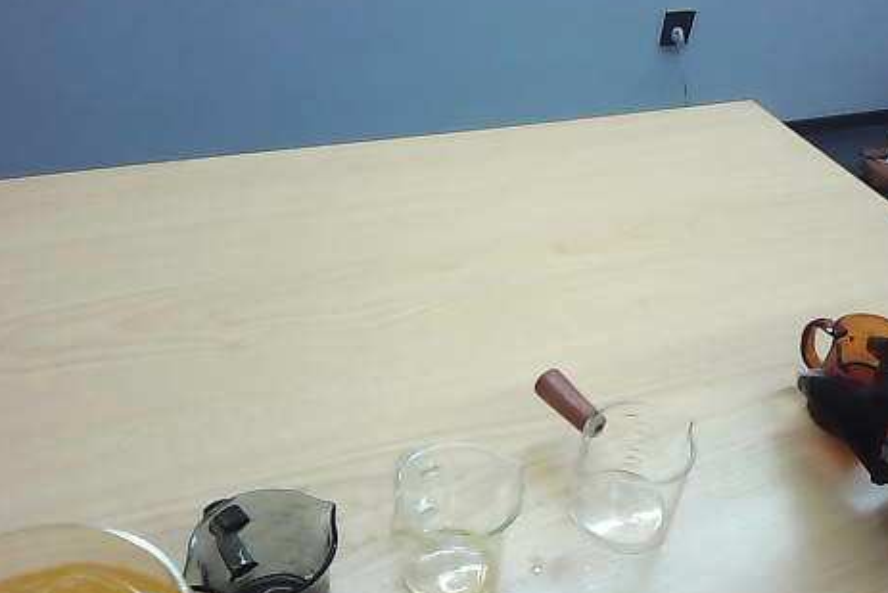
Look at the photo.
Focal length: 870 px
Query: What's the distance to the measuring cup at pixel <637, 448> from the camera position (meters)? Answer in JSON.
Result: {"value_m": 0.527}
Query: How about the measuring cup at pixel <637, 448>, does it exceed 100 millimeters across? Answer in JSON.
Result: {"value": false}
